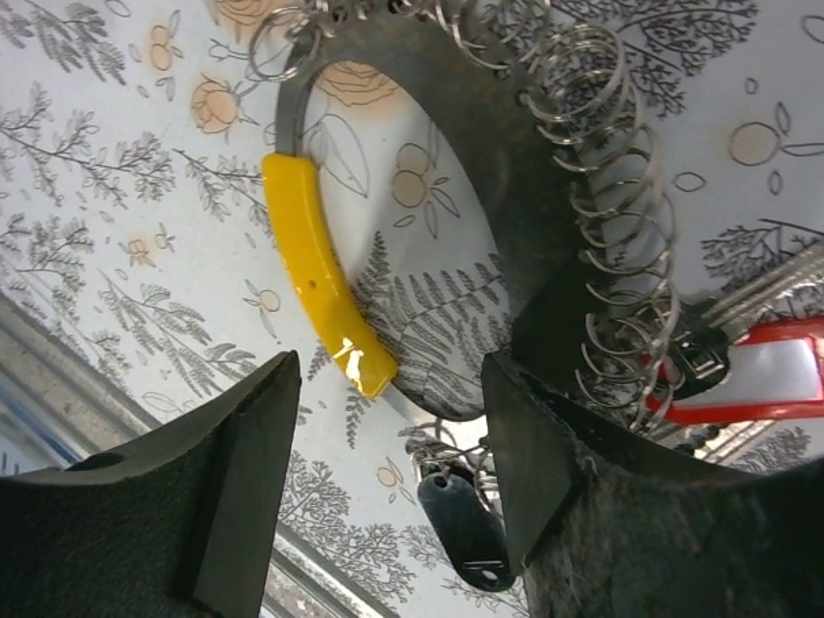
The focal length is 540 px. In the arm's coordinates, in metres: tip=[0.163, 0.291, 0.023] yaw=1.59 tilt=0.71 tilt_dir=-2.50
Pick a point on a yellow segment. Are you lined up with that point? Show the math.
Yellow segment: pixel (369, 366)
Where the gripper would land, going straight down: (417, 343)
Error right in the image ~ -0.014 m
Error up in the image ~ -0.009 m
Image right, in the arm's axes = (cos(yaw), sin(yaw)) = (cos(1.59), sin(1.59)) = (-0.019, 1.000)
Image up, in the arm's axes = (-sin(yaw), cos(yaw)) = (-1.000, -0.019)
Move = error right * image right + error up * image up = -0.014 * (-0.019, 1.000) + (-0.009) * (-1.000, -0.019) = (0.009, -0.014) m
New position = tip + move = (0.163, 0.291) + (0.009, -0.014) = (0.172, 0.277) m
Distance to move = sqrt(0.009**2 + (-0.014)**2) = 0.017 m
Lined up (within 0.02 m)? 0.017 < 0.02, so yes
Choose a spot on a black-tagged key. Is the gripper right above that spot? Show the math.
Black-tagged key: pixel (469, 532)
Where the gripper would land, going straight down: (417, 343)
Error right in the image ~ 0.020 m
Error up in the image ~ -0.062 m
Image right, in the arm's axes = (cos(yaw), sin(yaw)) = (cos(1.59), sin(1.59)) = (-0.019, 1.000)
Image up, in the arm's axes = (-sin(yaw), cos(yaw)) = (-1.000, -0.019)
Move = error right * image right + error up * image up = 0.020 * (-0.019, 1.000) + (-0.062) * (-1.000, -0.019) = (0.062, 0.021) m
New position = tip + move = (0.163, 0.291) + (0.062, 0.021) = (0.225, 0.312) m
Distance to move = sqrt(0.062**2 + 0.021**2) = 0.065 m
Lined up (within 0.02 m)? 0.065 >= 0.02, so no
